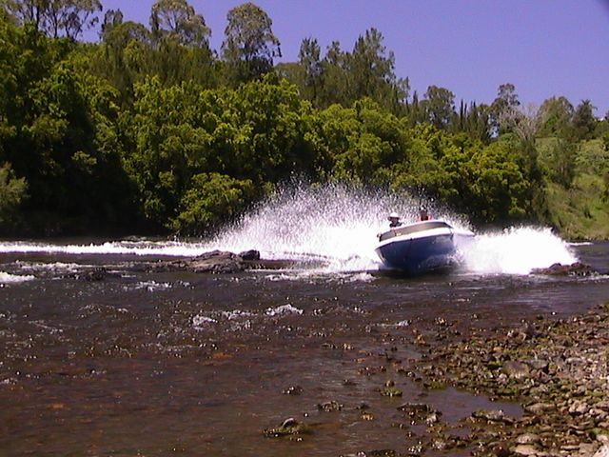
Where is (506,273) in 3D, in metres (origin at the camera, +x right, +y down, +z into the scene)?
(7.83, 1.75, 29.89)

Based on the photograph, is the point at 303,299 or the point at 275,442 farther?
the point at 303,299

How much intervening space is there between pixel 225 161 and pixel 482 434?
48.8 meters

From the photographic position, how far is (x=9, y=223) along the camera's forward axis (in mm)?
47875

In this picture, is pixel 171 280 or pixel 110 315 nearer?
pixel 110 315

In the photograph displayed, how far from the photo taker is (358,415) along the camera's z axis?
36.3 ft

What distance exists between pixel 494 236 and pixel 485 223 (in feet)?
101

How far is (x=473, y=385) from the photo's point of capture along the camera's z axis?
1259 cm

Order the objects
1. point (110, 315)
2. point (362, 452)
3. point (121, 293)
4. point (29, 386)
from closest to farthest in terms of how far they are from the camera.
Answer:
1. point (362, 452)
2. point (29, 386)
3. point (110, 315)
4. point (121, 293)

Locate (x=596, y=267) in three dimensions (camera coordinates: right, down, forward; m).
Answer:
(12.72, 1.68, 33.66)

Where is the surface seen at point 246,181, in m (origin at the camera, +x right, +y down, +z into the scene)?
(-4.16, -3.41, 55.78)

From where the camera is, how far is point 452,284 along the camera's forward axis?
1051 inches

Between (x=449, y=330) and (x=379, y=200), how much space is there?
44.0 m

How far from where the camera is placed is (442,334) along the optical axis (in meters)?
16.9

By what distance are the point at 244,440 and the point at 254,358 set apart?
4.58 meters

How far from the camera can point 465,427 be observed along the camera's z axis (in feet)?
34.4

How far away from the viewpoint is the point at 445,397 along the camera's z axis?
472 inches

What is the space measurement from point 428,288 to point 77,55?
50.9 m

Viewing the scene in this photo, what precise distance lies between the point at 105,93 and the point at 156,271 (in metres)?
35.8

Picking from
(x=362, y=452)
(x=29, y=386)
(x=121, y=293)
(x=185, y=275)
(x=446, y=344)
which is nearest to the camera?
(x=362, y=452)

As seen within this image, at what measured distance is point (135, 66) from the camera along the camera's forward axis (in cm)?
7206

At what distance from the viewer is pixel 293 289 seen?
24.5 m

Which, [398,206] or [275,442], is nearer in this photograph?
[275,442]
